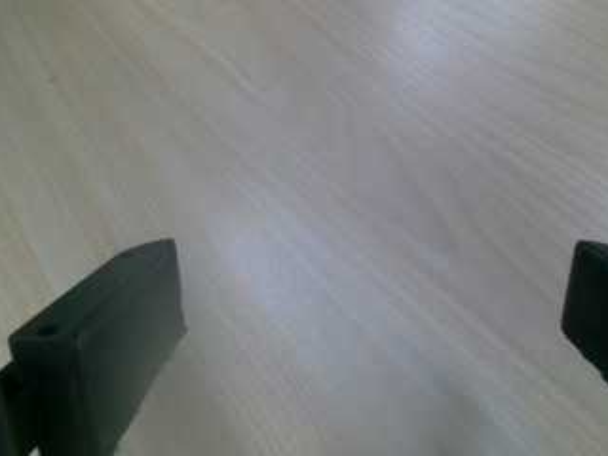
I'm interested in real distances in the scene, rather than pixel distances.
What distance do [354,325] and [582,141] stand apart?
0.465 ft

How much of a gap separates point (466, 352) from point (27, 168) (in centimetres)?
20.2

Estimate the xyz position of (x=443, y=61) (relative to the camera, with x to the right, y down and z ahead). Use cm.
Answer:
(7.7, -9.1, 22.0)

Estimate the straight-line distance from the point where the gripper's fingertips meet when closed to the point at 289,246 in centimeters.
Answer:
5.8

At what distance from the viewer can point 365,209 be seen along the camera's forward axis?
17.2 centimetres

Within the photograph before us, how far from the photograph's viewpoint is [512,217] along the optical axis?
16.6cm

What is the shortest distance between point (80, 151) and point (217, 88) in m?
0.072

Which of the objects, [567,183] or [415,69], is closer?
[567,183]

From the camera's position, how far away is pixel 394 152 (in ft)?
0.616

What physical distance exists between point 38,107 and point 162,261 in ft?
0.580

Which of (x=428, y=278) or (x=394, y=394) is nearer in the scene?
(x=394, y=394)

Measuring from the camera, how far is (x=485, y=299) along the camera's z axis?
0.148 meters

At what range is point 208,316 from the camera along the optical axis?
15.2cm

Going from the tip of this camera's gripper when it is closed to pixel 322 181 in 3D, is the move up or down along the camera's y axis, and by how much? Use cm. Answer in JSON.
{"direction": "up", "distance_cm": 2.7}

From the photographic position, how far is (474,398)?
5.14 inches

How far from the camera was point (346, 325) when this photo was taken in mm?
147

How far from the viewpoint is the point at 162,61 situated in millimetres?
231

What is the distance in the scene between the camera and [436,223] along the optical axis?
0.166 metres

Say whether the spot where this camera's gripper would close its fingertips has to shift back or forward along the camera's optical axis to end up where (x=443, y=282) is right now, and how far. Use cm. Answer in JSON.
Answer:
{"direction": "forward", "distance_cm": 4.1}

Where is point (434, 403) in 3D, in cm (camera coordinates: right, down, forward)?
(4.2, 5.7, 13.1)

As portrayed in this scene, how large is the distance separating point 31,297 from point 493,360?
0.169 metres

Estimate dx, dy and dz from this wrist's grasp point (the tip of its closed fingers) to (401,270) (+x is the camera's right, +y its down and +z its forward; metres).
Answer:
(0.021, 0.010, 0.045)

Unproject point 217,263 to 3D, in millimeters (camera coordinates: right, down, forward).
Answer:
(-33, 14, 163)

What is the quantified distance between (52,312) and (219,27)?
0.220m

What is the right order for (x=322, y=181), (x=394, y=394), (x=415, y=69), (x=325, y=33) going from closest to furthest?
(x=394, y=394) < (x=322, y=181) < (x=415, y=69) < (x=325, y=33)

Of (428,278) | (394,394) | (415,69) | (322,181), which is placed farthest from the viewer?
(415,69)

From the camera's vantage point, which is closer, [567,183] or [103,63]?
[567,183]
